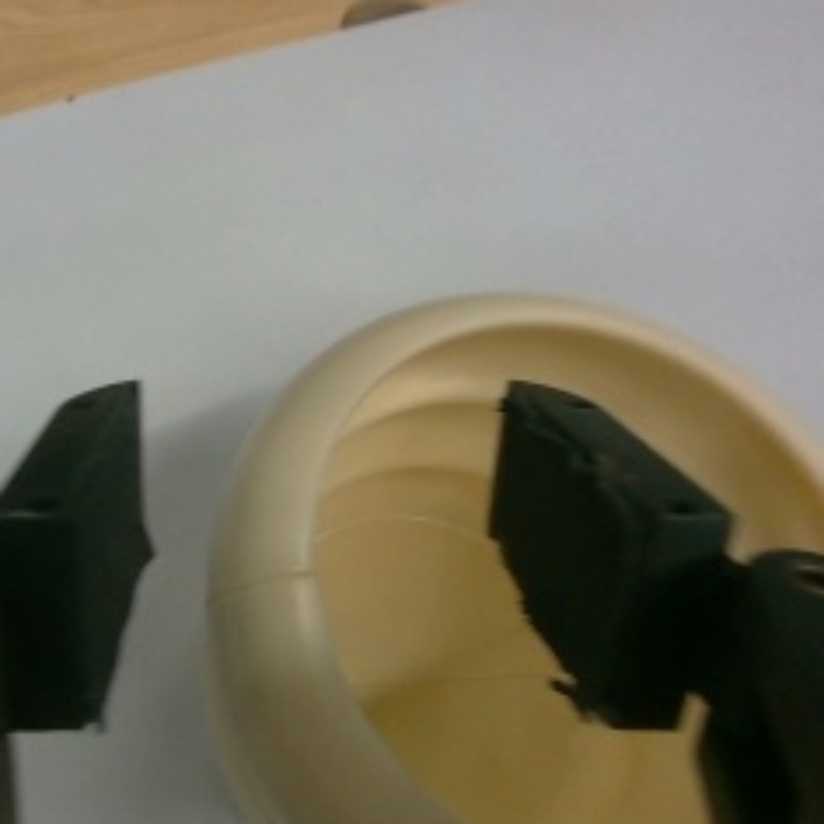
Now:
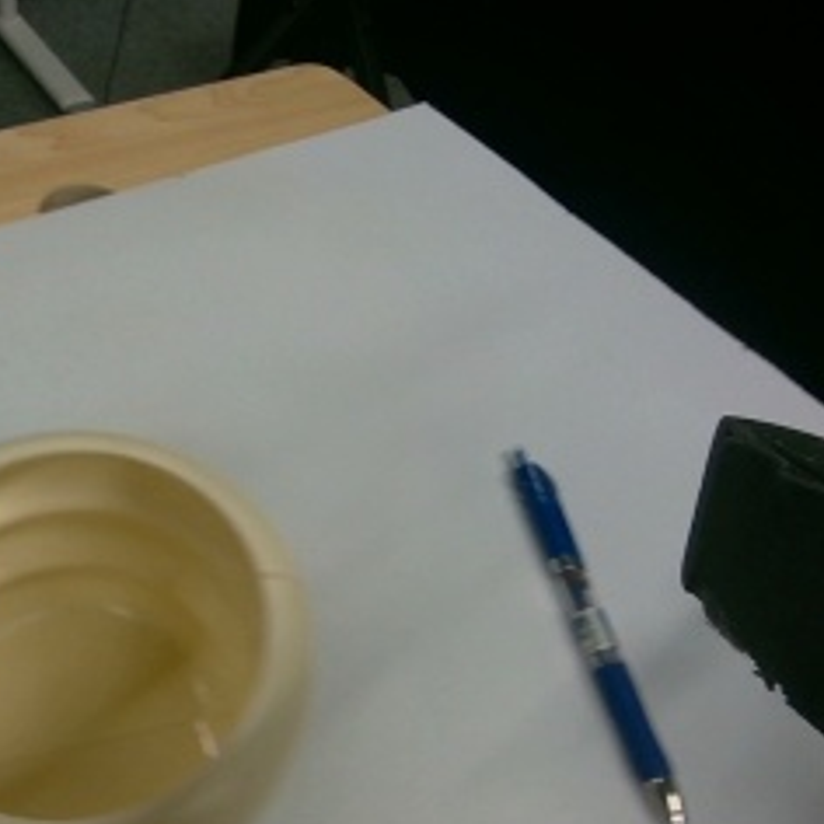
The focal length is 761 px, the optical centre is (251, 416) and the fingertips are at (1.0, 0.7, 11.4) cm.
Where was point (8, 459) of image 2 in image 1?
[447, 334]
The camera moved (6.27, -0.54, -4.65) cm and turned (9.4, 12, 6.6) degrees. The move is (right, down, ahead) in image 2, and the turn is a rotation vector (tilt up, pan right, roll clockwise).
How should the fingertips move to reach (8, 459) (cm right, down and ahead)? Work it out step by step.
Match in image 1: (447, 334)
Lens distortion: small
Without the rotation = (447, 334) rotated by (-9.4, -12, -6.6) degrees = (280, 448)
Shift in x = 280 - 8 = 272 px
Pixels from centre = 280 - 251 = 29 px
Depth = (focal length * move right - pixels from centre * move ahead) / shift = (761 * 6.27 - 29 * (-4.65)) / 272 = (4771.47 - (-134.85)) / 272 = 4906.32 / 272 = 18.0 cm
Right of the camera = (x - centre x) * depth / focal length = (8 - 251) * 18.0 / 761 = -5.7 cm
Down from the camera = (y - centre y) * depth / focal length = (459 - 416) * 18.0 / 761 = 1.0 cm
From the fingertips = (right, down, depth) - fingertips = (-5.7, 1.0, 18.0) - (1.0, 0.7, 11.4) = (-6.7, 0.3, 6.6) cm
Between the fingers? no
